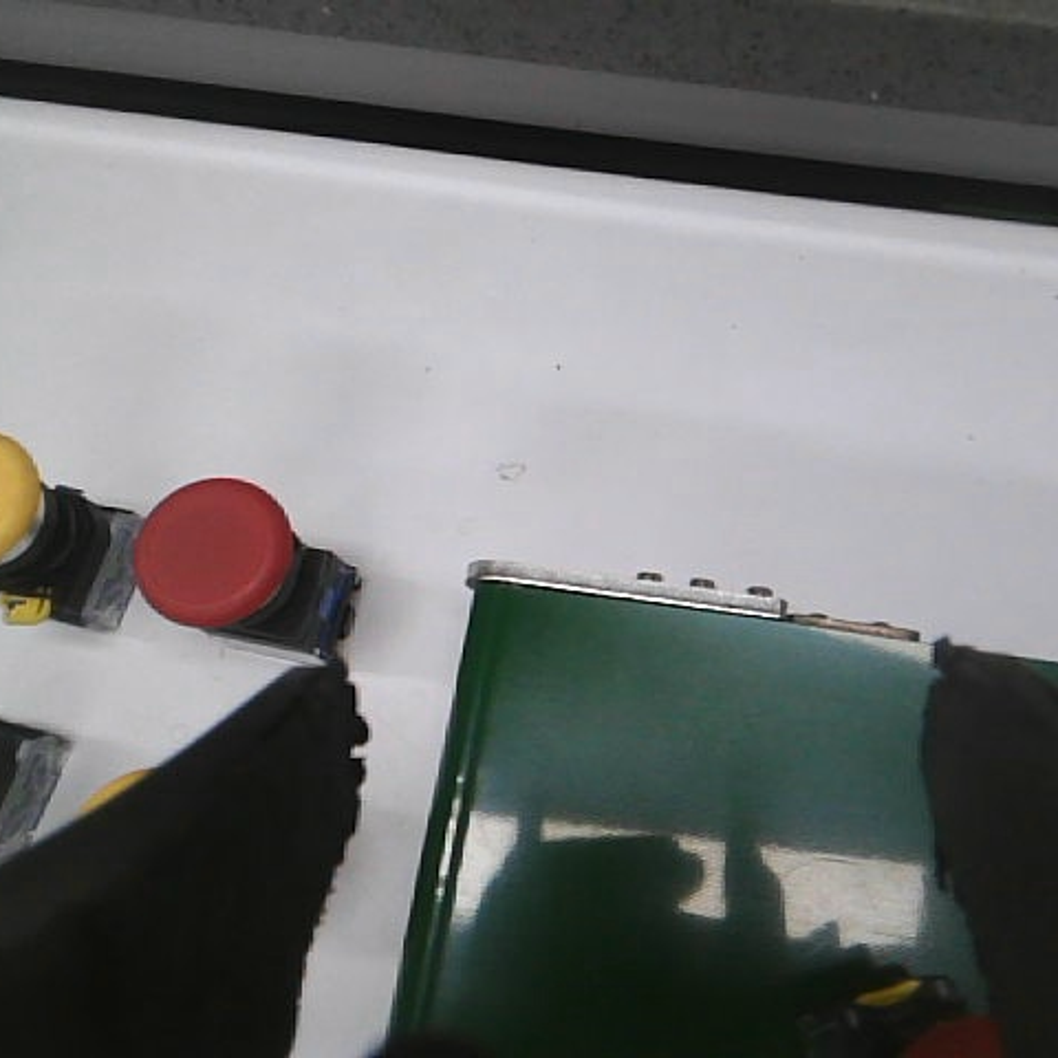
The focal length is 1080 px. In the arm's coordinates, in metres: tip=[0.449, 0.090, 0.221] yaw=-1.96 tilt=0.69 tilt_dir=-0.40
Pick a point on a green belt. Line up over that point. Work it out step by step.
Green belt: pixel (682, 752)
Spot straight below the gripper: (607, 832)
Gap right in the picture ≈ 0.017 m
Gap up in the picture ≈ 0.018 m
Picture right, in the arm's axes = (cos(yaw), sin(yaw)) = (cos(-1.96), sin(-1.96)) = (-0.379, -0.925)
Picture up, in the arm's axes = (-sin(yaw), cos(yaw)) = (0.925, -0.379)
Move = gap right * picture right + gap up * picture up = 0.017 * (-0.379, -0.925) + 0.018 * (0.925, -0.379) = (0.010, -0.023) m
Goal = tip + move = (0.449, 0.090) + (0.010, -0.023) = (0.459, 0.067) m
Distance to move = sqrt(0.010^2 + (-0.023)^2) = 0.025 m
Lined up to begin with (within 0.02 m)? 0.025 >= 0.02, so no
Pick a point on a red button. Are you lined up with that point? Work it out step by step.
Red button: pixel (214, 554)
Spot straight below the gripper: (607, 832)
Gap right in the picture ≈ -0.098 m
Gap up in the picture ≈ 0.062 m
Picture right, in the arm's axes = (cos(yaw), sin(yaw)) = (cos(-1.96), sin(-1.96)) = (-0.379, -0.925)
Picture up, in the arm's axes = (-sin(yaw), cos(yaw)) = (0.925, -0.379)
Move = gap right * picture right + gap up * picture up = -0.098 * (-0.379, -0.925) + 0.062 * (0.925, -0.379) = (0.094, 0.067) m
Goal = tip + move = (0.449, 0.090) + (0.094, 0.067) = (0.543, 0.157) m
Distance to move = sqrt(0.094^2 + 0.067^2) = 0.115 m
Lined up (within 0.02 m)? 0.115 >= 0.02, so no
